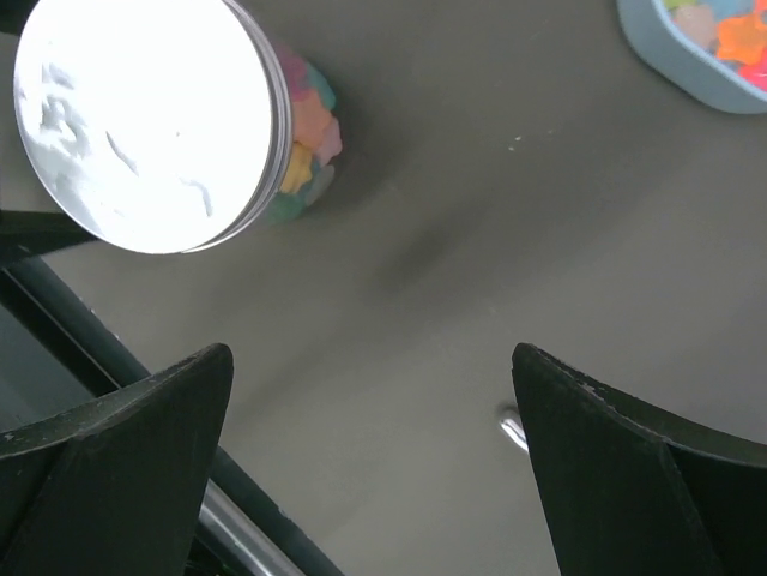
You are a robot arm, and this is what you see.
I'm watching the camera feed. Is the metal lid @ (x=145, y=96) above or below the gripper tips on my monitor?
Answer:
Above
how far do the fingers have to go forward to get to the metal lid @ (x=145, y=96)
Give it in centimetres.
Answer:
~5.3 centimetres
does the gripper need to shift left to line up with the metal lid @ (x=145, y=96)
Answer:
Yes
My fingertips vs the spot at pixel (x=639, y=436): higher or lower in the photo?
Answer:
Higher
